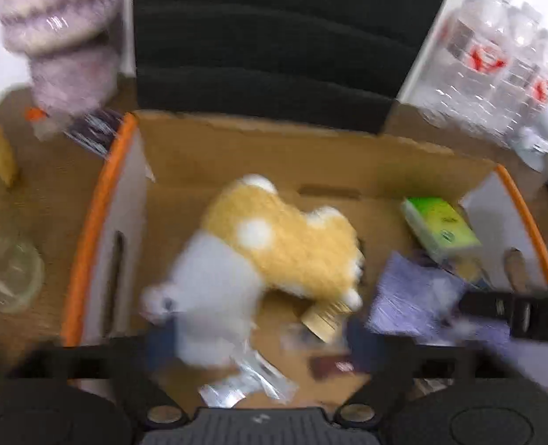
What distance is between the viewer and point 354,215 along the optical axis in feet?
0.93

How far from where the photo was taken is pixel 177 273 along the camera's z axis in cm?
18.4

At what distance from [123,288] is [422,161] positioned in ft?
0.84

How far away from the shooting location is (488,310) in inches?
5.13

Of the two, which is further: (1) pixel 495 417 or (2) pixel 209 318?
(2) pixel 209 318

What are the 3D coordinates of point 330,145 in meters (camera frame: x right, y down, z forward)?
(0.043, -0.060, 0.247)

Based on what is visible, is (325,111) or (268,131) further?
(325,111)

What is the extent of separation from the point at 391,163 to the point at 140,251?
8.44 inches

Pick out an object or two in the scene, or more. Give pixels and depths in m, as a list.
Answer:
- black paper bag [286,21]: 0.237 m
- small dark packet [331,366]: 0.202 m
- silver snack wrapper [247,382]: 0.188 m
- vase [62,30]: 0.211 m
- yellow-and-white plush toy [264,245]: 0.188 m
- green packet [438,223]: 0.258 m

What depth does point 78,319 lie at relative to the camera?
13.0cm

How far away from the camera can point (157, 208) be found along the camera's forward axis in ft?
0.83

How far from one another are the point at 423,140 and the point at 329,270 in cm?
28.1

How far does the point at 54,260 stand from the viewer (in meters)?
0.21

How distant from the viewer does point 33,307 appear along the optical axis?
0.19 meters

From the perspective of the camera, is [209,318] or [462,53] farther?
[462,53]

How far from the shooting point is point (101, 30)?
0.804 ft

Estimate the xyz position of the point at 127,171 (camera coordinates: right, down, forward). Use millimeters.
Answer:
(-97, -35, 204)

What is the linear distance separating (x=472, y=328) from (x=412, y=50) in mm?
244
